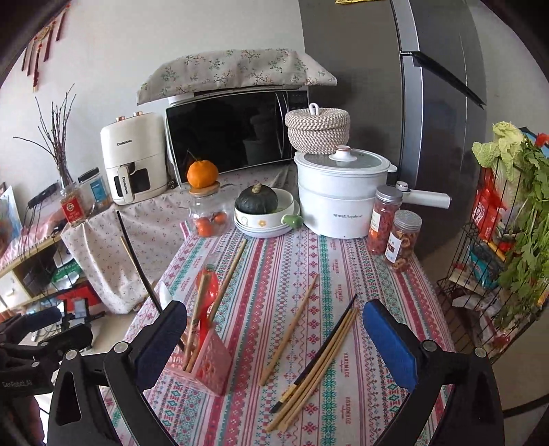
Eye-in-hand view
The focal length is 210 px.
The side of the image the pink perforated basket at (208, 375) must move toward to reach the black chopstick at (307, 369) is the right.
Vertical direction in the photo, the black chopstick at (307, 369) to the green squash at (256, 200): up.
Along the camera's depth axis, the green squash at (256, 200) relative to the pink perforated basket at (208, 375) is farther.
